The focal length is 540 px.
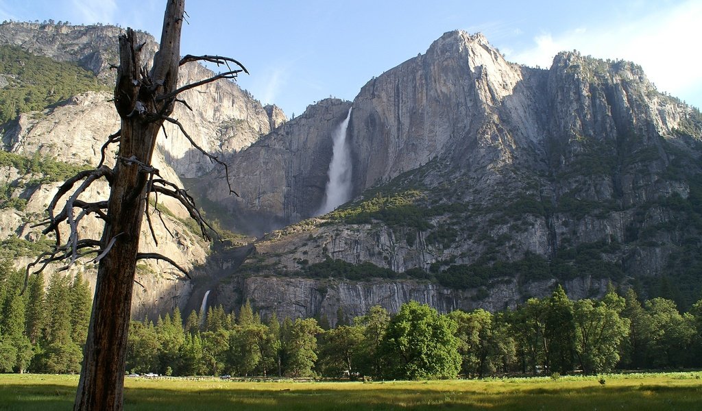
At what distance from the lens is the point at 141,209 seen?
785 cm

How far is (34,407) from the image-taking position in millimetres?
19125

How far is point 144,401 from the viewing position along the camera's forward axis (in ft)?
74.9

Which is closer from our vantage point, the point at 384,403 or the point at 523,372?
the point at 384,403

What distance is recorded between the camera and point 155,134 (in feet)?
27.0

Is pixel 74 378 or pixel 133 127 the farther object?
pixel 74 378

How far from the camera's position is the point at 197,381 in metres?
56.0

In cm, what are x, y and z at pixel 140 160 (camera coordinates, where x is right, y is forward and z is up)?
(-314, 801, 67)

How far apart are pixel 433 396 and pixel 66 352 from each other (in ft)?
234

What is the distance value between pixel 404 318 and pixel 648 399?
4334 centimetres

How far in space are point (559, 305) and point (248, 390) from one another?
44.8m

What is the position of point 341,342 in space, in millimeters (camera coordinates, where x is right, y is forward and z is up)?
(-1477, 79812, -20318)

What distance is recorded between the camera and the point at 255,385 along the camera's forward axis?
1663 inches

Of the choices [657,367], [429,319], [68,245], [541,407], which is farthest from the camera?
[657,367]

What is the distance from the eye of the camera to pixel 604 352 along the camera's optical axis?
216 feet

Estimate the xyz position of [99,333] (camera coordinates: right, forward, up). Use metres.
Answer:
(-3.39, 7.24, -1.73)

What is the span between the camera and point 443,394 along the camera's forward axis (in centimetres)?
2627

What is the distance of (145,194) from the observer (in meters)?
7.84

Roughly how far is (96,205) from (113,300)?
133 centimetres

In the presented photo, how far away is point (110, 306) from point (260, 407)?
1463cm

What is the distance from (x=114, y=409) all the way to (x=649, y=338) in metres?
85.6

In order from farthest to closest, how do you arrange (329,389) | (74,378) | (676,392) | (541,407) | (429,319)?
1. (429,319)
2. (74,378)
3. (329,389)
4. (676,392)
5. (541,407)

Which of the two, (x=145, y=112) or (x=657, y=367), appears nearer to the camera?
(x=145, y=112)
